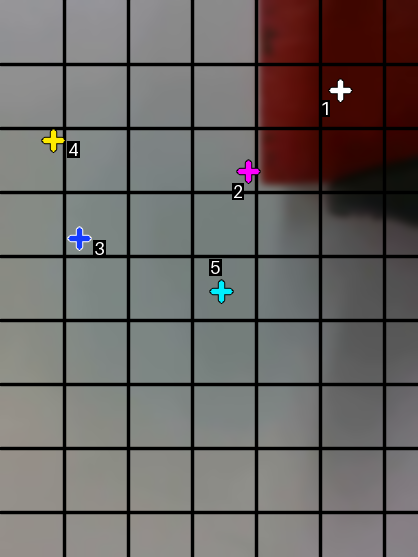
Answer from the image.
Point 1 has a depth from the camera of 4.0 in.
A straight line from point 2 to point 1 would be 2.4 in long.
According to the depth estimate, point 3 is 7.0 in from the camera.
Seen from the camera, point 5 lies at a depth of 6.7 in.
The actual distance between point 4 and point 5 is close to 2.8 in.
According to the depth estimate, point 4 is 6.8 in from the camera.
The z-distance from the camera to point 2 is 6.3 in.
